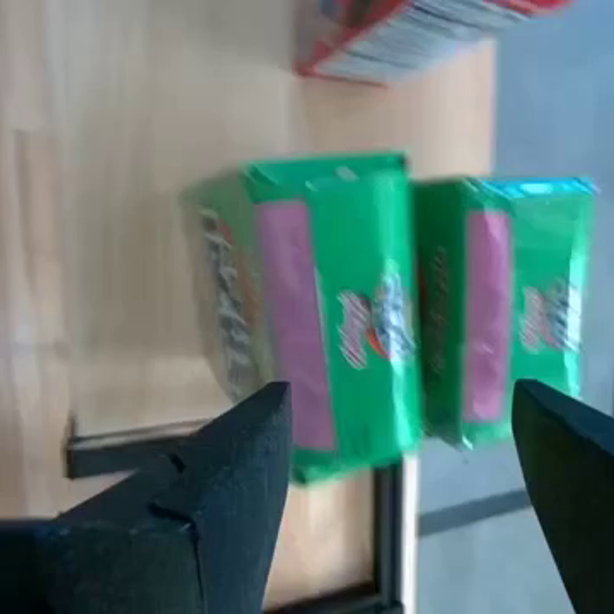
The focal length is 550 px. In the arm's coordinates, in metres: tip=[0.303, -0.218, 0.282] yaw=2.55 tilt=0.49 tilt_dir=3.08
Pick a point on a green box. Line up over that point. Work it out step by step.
Green box: at (311, 324)
Spot straight below the gripper: (375, 383)
Offset right in the image: about -0.014 m
Offset up in the image: about 0.014 m
Image right, in the arm's axes = (cos(yaw), sin(yaw)) = (cos(2.55), sin(2.55)) = (-0.830, 0.558)
Image up, in the arm's axes = (-sin(yaw), cos(yaw)) = (-0.558, -0.830)
Move = offset right * image right + offset up * image up = -0.014 * (-0.830, 0.558) + 0.014 * (-0.558, -0.830) = (0.004, -0.019) m
Goal = tip + move = (0.303, -0.218) + (0.004, -0.019) = (0.307, -0.237) m
Length of the move = sqrt(0.004^2 + (-0.019)^2) = 0.019 m
Lined up before the move (within 0.02 m)? 0.019 < 0.02, so yes
